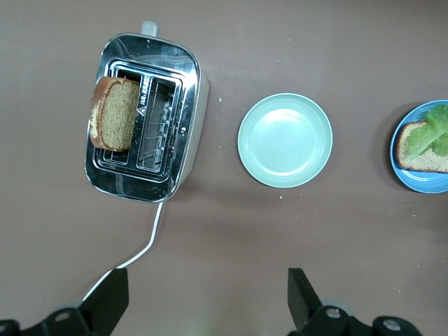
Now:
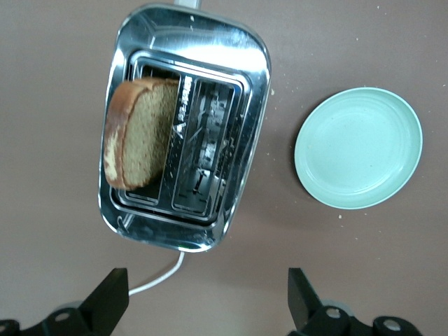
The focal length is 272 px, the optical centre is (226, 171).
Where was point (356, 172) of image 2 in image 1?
[288, 159]
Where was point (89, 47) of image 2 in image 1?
[84, 69]
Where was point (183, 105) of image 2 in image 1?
[144, 94]
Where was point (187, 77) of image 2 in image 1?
[145, 76]
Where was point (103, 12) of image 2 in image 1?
[96, 45]
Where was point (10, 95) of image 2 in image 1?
[22, 105]
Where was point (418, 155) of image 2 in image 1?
[331, 143]
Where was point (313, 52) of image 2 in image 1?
[247, 70]
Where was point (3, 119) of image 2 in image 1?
[15, 123]
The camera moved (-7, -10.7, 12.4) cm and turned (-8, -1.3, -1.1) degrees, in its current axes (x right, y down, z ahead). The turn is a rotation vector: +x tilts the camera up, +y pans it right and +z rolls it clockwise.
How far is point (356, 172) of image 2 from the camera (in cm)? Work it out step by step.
Match in image 1: (288, 159)
Lens distortion: small
Corrected for the turn = (288, 159) rotated by (8, 1.3, 1.1) degrees = (296, 122)
Parallax in x = 296 - 356 = -60 px
Pixels from centre = 296 - 226 = 70 px
Depth = (focal length * move right - pixels from centre * move ahead) / parallax = (272 * (-7) - 70 * 12.4) / (-60) = (-1904 - 868) / (-60) = -2772 / (-60) = 46.2 cm
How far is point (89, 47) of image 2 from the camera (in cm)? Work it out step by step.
Match in image 1: (84, 69)
Lens distortion: small
Corrected for the turn = (84, 69) rotated by (8, 1.3, 1.1) degrees = (85, 22)
Parallax in y = 22 - 47 = -25 px
Pixels from centre = 22 - 171 = -149 px
Depth = (focal length * move down - pixels from centre * move ahead) / parallax = (272 * (-10.7) - (-149) * 12.4) / (-25) = (-2910.4 - (-1847.6)) / (-25) = -1062.8 / (-25) = 42.5 cm
